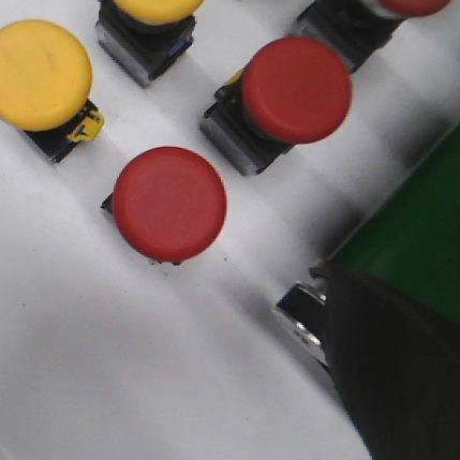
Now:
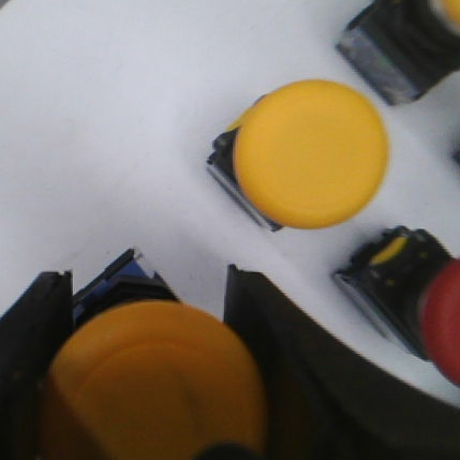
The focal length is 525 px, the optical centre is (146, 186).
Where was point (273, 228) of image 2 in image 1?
[149, 75]
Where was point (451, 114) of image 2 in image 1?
[282, 5]
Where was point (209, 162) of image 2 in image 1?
[99, 27]
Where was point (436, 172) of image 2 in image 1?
hidden
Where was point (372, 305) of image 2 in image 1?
[221, 124]
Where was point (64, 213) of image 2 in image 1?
out of view
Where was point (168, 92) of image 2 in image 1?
out of view
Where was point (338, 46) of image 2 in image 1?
out of view
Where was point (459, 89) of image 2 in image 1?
out of view
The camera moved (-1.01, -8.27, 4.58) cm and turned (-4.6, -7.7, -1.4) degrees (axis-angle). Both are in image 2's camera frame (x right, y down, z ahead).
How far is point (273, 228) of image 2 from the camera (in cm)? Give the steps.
Same point in image 1: (149, 75)
Lens distortion: small
Corrected for the turn = (149, 75) rotated by (4.6, 7.7, 1.4) degrees = (224, 30)
Disparity in y = 30 - 228 = -198 px
Pixels from centre = 30 - 186 = -156 px
Depth = (focal length * move down - pixels from centre * move ahead) / disparity = (525 * (-8.27) - (-156) * 4.58) / (-198) = (-4341.75 - (-714.48)) / (-198) = -3627.27 / (-198) = 18.3 cm
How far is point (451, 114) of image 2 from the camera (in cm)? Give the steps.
Same point in image 1: (282, 5)
Lens distortion: small
Corrected for the turn = (282, 5) rotated by (4.6, 7.7, 1.4) degrees = (372, -49)
Disparity in y = -49 - 114 = -163 px
Pixels from centre = -49 - 186 = -235 px
Depth = (focal length * move down - pixels from centre * move ahead) / disparity = (525 * (-8.27) - (-235) * 4.58) / (-163) = (-4341.75 - (-1076.3)) / (-163) = -3265.45 / (-163) = 20.0 cm
